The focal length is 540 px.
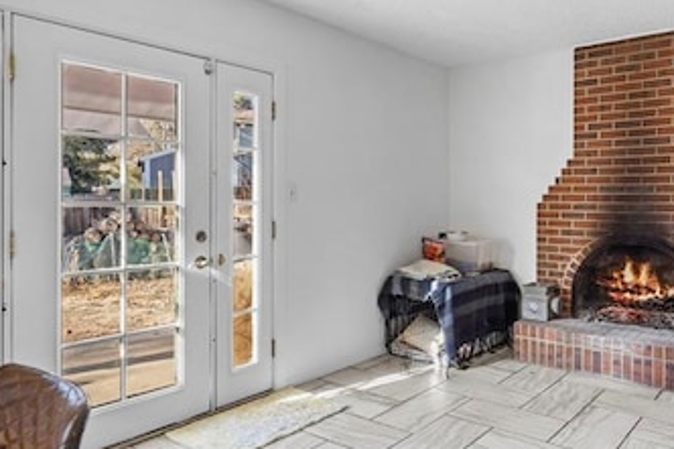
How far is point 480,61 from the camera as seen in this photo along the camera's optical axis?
4440mm

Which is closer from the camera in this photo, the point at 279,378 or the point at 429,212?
the point at 279,378

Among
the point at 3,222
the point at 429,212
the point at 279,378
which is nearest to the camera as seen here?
the point at 3,222

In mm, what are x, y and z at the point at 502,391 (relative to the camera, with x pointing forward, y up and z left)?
(3318, -1044, -1059)

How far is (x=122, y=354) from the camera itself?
113 inches

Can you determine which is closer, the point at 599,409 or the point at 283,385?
the point at 599,409

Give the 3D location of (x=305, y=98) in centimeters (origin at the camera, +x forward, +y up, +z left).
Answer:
(357, 83, 18)

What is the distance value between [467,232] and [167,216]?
2.59 metres

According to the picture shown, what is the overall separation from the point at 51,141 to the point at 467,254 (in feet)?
9.56

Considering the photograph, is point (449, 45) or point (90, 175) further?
point (449, 45)

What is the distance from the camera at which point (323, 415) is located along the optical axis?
3.10 metres

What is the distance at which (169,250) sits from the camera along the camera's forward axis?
3013 mm

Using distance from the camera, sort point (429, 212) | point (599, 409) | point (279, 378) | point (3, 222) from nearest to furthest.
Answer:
point (3, 222) → point (599, 409) → point (279, 378) → point (429, 212)

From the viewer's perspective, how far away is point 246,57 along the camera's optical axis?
3.23m

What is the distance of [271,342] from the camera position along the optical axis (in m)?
3.48

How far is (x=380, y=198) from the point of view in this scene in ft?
13.6

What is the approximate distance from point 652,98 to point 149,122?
321cm

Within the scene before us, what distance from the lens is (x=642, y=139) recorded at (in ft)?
11.6

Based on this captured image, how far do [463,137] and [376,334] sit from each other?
1863mm

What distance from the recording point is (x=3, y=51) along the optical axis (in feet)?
8.02

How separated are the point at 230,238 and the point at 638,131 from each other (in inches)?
113

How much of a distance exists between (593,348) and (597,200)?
42.8 inches

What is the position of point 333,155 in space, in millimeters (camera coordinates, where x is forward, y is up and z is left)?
(3782, 486, -10)
